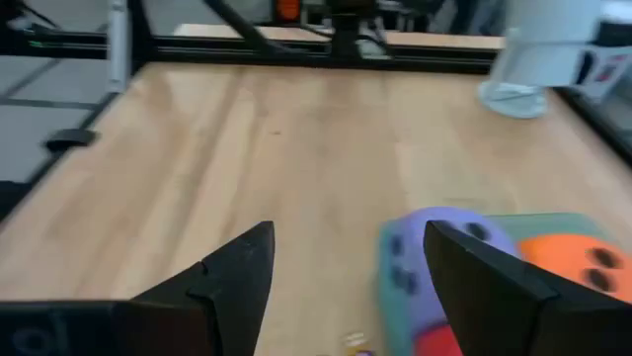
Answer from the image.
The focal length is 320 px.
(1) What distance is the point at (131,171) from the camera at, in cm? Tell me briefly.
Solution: The camera is separated from the point at (131,171) by 38.1cm.
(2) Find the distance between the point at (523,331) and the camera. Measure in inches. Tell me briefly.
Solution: The distance between the lens and the point at (523,331) is 2.4in.
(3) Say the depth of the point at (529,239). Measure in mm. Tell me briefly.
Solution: Seen from the camera, the point at (529,239) lies at a depth of 232mm.
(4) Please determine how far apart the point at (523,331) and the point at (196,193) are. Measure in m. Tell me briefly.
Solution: The point at (196,193) lies at a distance from the point at (523,331) of about 0.348m.
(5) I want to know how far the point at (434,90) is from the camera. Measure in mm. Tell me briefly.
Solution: From where the picture was taken, the point at (434,90) is about 533mm away.
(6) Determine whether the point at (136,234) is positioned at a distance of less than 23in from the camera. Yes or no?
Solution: yes
